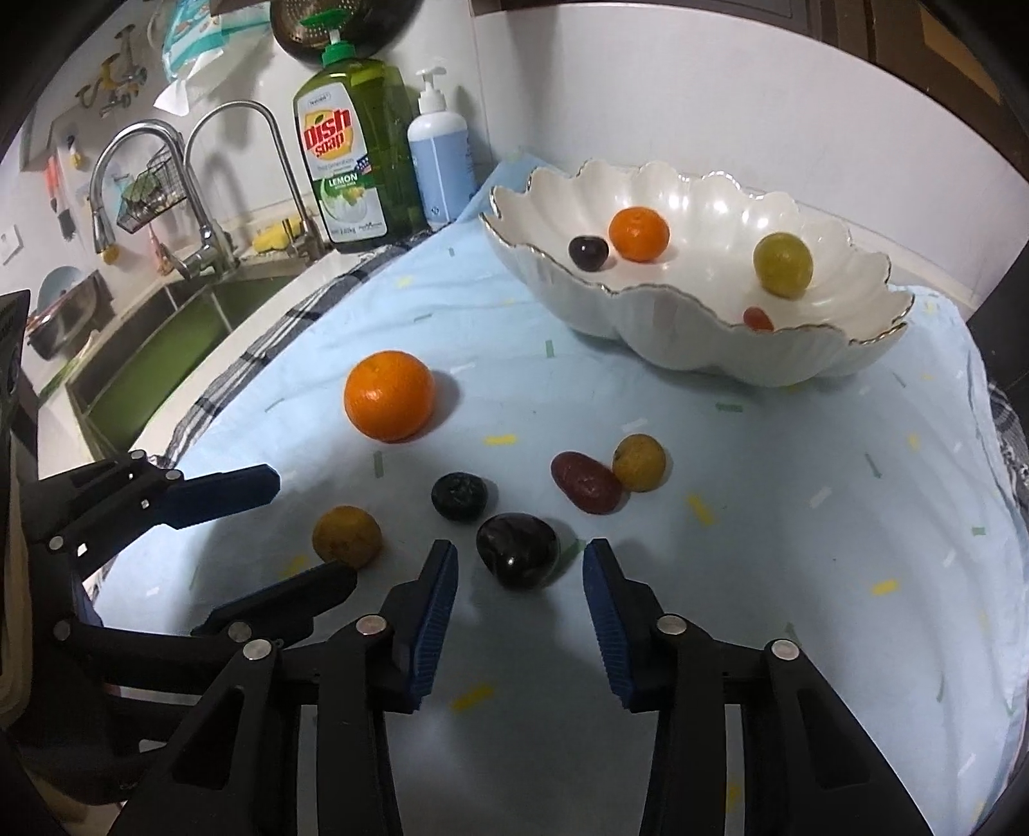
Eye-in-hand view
[request] How wide does the dark plum measure?
[reply] 0.028 meters.
[request] Which one's further back, the white bowl or the dark plum?
[reply] The white bowl.
[request] Along the viewing direction, how far away is the blue cloth?
[reply] 0.119 meters.
[request] Distance from the white bowl @ (708, 351) to the blue cloth @ (804, 579)?
[reply] 0.101 meters.
